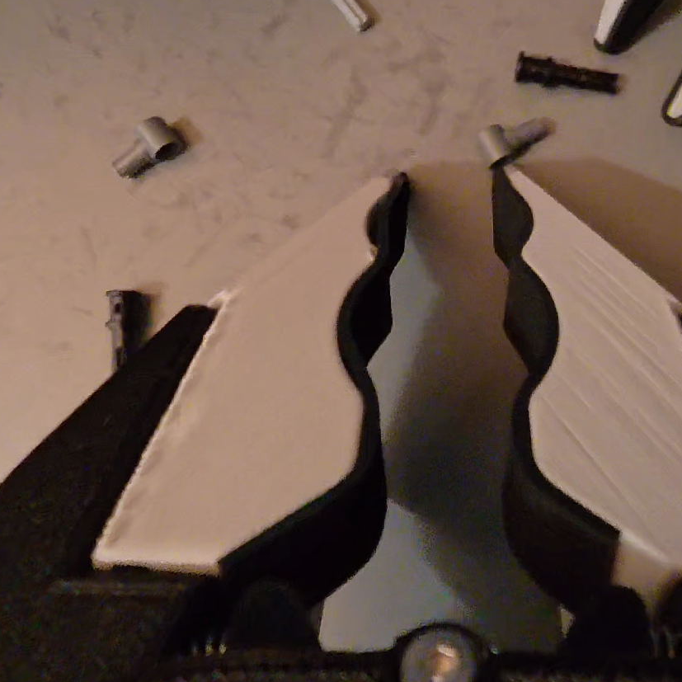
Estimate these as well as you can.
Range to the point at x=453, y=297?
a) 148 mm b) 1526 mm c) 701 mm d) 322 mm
a
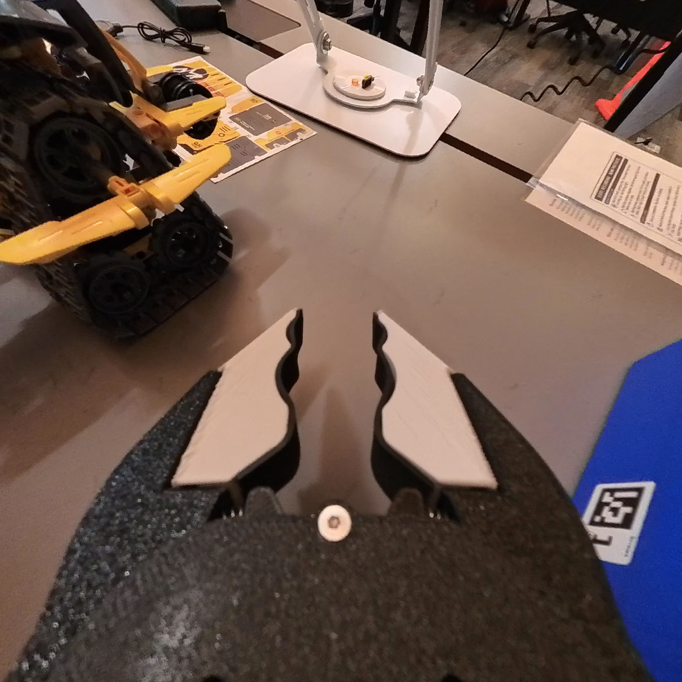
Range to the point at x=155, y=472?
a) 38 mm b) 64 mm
b
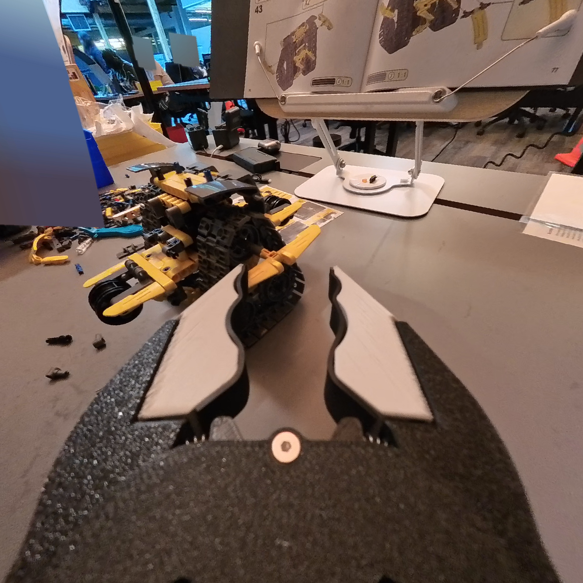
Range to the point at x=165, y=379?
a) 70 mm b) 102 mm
a
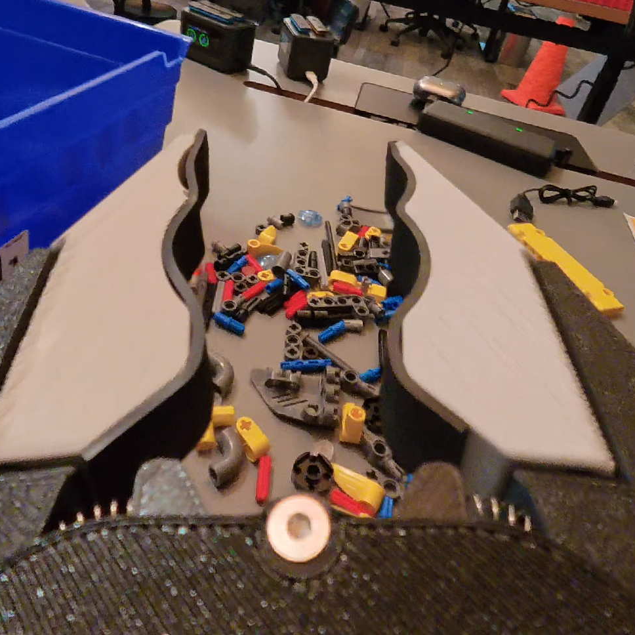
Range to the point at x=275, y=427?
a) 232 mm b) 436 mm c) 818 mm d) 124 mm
a
